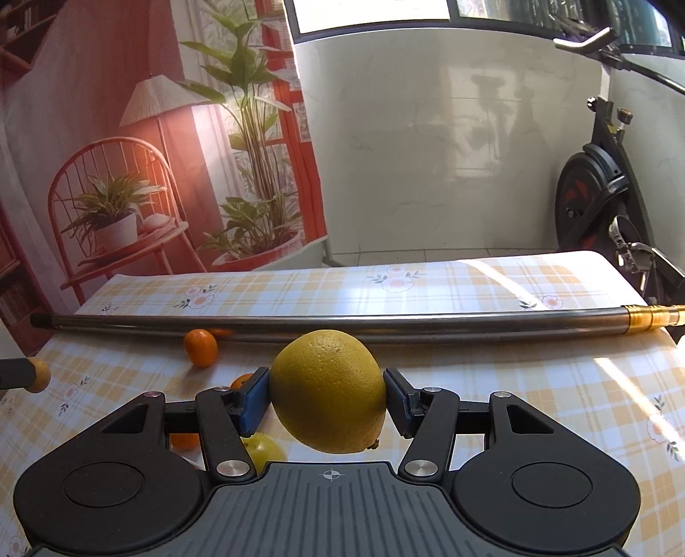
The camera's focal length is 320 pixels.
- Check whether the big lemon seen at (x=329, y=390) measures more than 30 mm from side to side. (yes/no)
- yes
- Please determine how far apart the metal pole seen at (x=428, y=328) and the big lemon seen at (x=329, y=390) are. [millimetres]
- roughly 187 mm
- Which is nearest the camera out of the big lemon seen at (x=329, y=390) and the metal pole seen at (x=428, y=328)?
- The big lemon sits closer.
